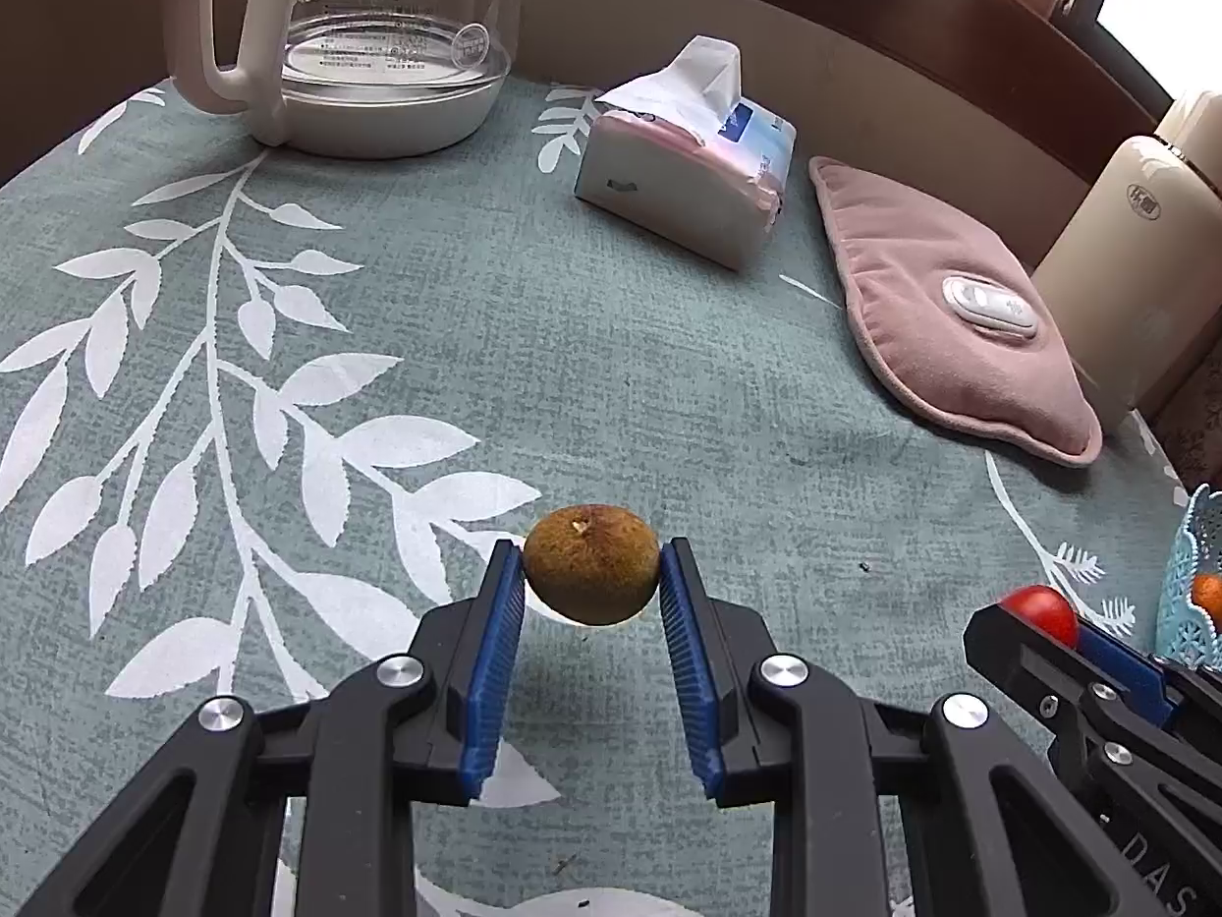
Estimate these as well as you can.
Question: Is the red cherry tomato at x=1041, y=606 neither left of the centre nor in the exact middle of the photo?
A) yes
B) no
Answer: A) yes

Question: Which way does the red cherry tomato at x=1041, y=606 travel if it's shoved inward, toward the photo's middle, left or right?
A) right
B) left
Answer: B) left

